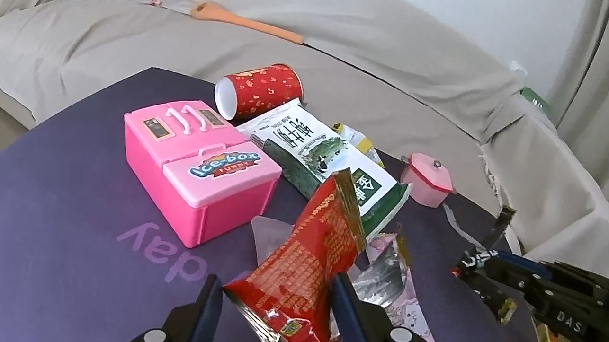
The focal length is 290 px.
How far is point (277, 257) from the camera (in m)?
0.12
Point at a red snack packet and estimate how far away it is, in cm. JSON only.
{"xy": [284, 299], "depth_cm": 10.9}
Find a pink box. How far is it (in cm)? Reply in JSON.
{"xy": [202, 173], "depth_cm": 16.9}
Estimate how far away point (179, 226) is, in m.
0.18
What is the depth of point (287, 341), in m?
0.11
